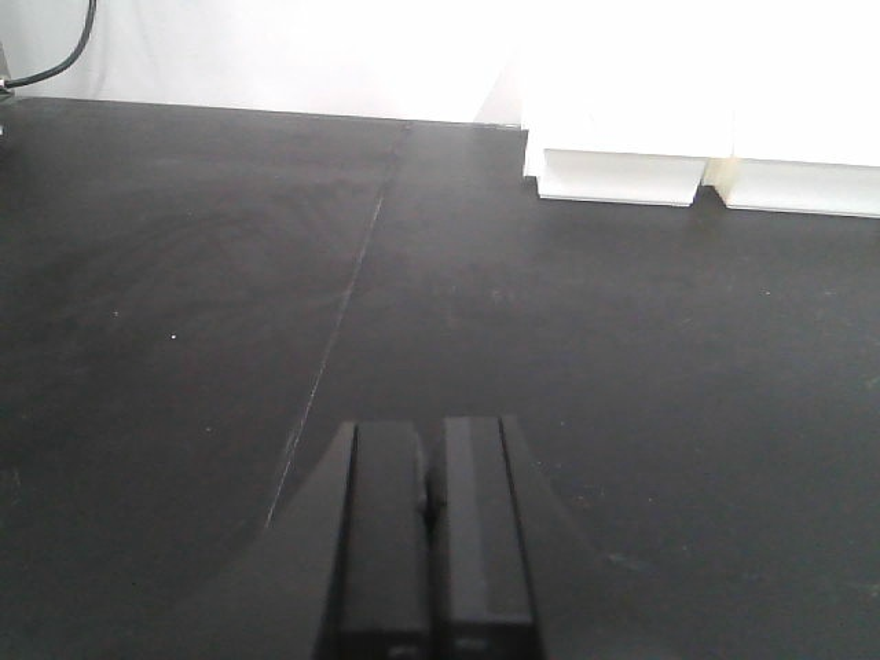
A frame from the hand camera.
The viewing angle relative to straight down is 55 degrees.
